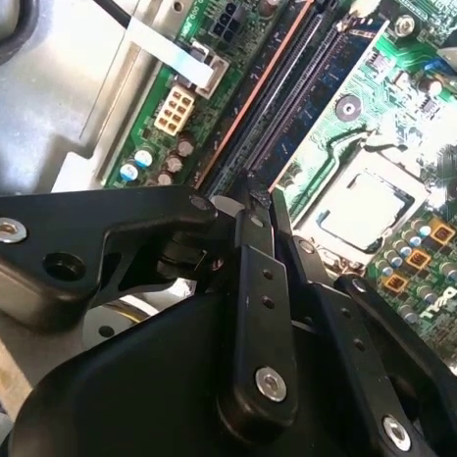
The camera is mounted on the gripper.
check: width of the square silver processor chip < 10 cm? Return a boolean.
True
Guess how far the square silver processor chip is from the lens. (in cm)
19.4 cm
